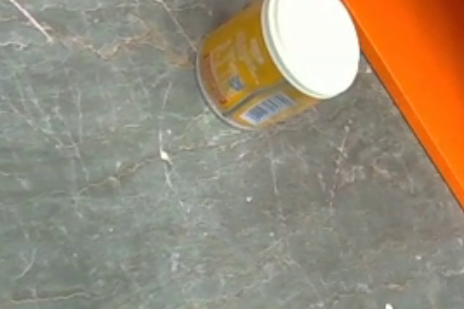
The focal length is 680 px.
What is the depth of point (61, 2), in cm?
34.7
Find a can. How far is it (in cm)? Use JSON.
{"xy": [285, 54], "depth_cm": 35.2}
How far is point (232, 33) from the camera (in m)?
0.372
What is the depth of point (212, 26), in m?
0.414
